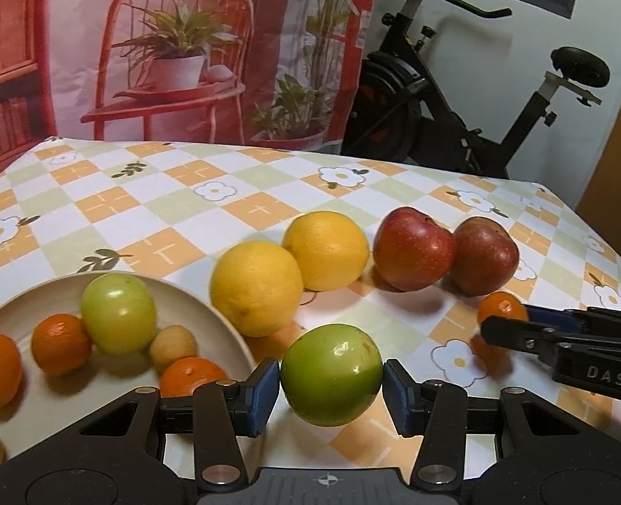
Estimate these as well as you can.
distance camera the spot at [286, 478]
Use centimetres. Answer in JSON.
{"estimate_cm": 6.2}

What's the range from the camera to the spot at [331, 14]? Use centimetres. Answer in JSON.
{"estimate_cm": 98.5}

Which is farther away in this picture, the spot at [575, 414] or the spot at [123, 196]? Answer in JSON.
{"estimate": "spot at [123, 196]"}

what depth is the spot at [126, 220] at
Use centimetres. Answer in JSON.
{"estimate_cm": 30.4}

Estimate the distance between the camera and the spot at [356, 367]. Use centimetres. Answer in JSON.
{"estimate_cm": 13.3}

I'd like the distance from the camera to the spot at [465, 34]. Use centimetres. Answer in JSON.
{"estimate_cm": 120.9}

